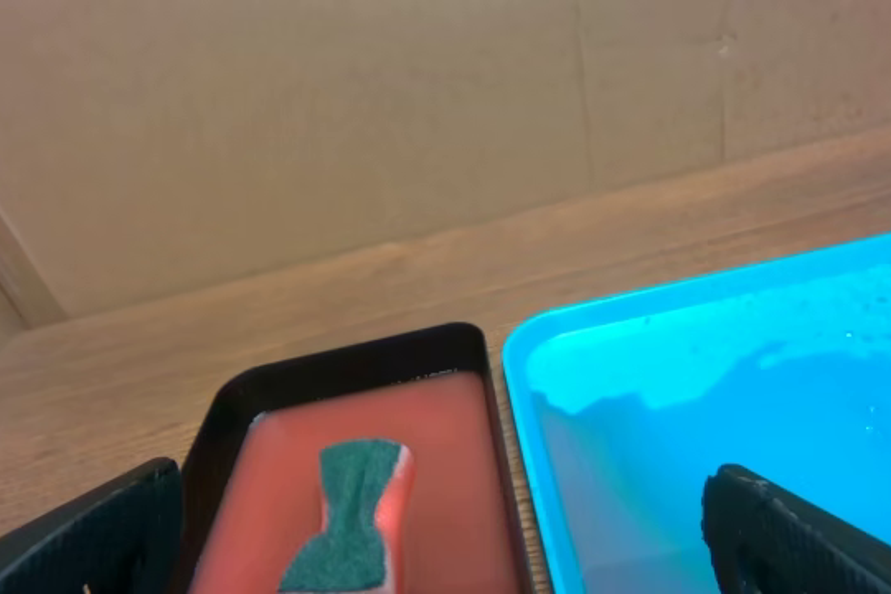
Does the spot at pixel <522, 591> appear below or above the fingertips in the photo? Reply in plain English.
The spot at pixel <522, 591> appears below the fingertips in the photo.
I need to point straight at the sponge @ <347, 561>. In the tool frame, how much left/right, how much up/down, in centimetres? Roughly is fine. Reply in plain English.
The sideways and vertical offset from the gripper's axis to the sponge @ <347, 561> is 4 cm left and 14 cm down.
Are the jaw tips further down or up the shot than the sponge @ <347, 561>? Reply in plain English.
The jaw tips are further up in the shot.
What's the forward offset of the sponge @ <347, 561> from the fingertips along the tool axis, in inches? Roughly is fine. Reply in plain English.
The approach-axis offset between the TCP and the sponge @ <347, 561> is 4 in.
